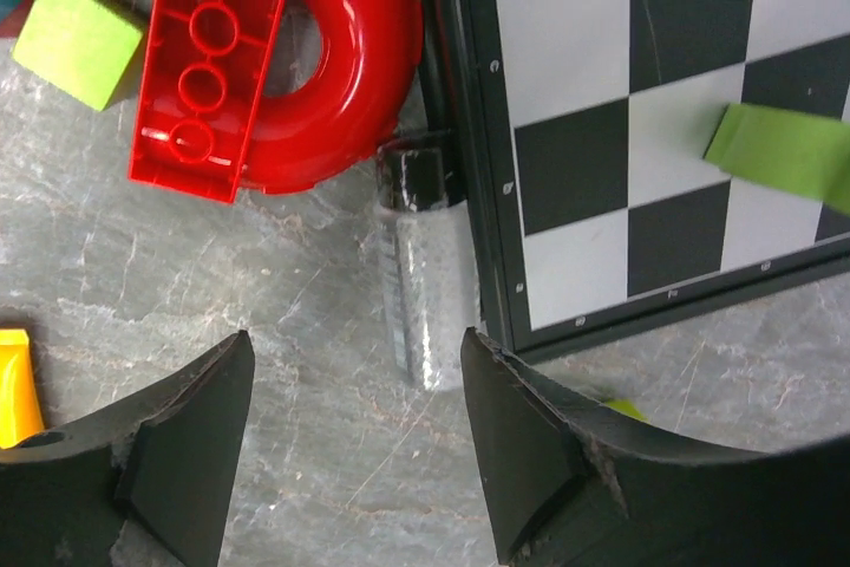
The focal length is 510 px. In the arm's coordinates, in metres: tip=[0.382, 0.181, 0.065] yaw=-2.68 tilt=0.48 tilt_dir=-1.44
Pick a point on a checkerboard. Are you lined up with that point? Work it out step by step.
Checkerboard: at (651, 233)
Going straight down, the gripper lands at: (334, 269)
Offset right in the picture ≈ 0.102 m
Offset up in the picture ≈ 0.023 m
Picture right, in the arm's axes = (cos(yaw), sin(yaw)) = (cos(-2.68), sin(-2.68)) = (-0.895, -0.445)
Picture up, in the arm's axes = (-sin(yaw), cos(yaw)) = (0.445, -0.895)
Move = offset right · picture right + offset up · picture up = 0.102 · (-0.895, -0.445) + 0.023 · (0.445, -0.895) = (-0.081, -0.066) m
Goal = tip + move = (0.382, 0.181) + (-0.081, -0.066) = (0.301, 0.115) m
Length of the move = √((-0.081)² + (-0.066)²) = 0.104 m
Lined up (within 0.02 m)? 0.104 ≥ 0.02, so no
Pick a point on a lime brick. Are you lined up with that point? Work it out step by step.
Lime brick: at (78, 46)
Going straight down, the gripper lands at: (334, 269)
Offset right in the picture ≈ -0.068 m
Offset up in the picture ≈ 0.079 m
Picture right, in the arm's axes = (cos(yaw), sin(yaw)) = (cos(-2.68), sin(-2.68)) = (-0.895, -0.445)
Picture up, in the arm's axes = (-sin(yaw), cos(yaw)) = (0.445, -0.895)
Move = offset right · picture right + offset up · picture up = -0.068 · (-0.895, -0.445) + 0.079 · (0.445, -0.895) = (0.096, -0.040) m
Goal = tip + move = (0.382, 0.181) + (0.096, -0.040) = (0.478, 0.141) m
Length of the move = √(0.096² + (-0.040)²) = 0.104 m
Lined up (within 0.02 m)? 0.104 ≥ 0.02, so no
